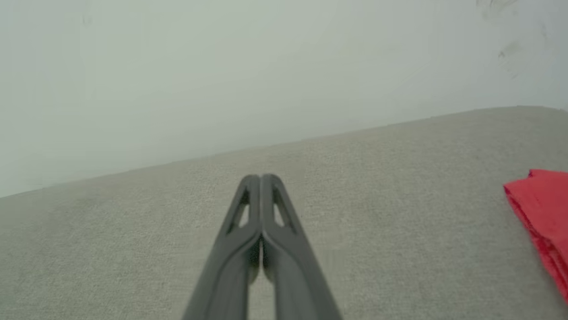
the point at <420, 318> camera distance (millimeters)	234
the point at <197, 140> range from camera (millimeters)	728
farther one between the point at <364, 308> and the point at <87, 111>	point at <87, 111>
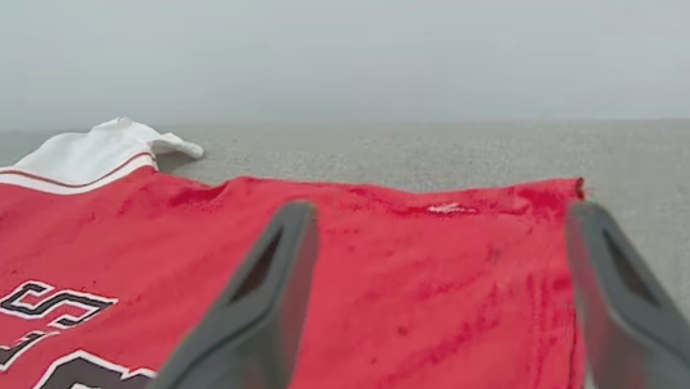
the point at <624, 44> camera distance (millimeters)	536
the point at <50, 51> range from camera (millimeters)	740
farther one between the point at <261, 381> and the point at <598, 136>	point at <598, 136>
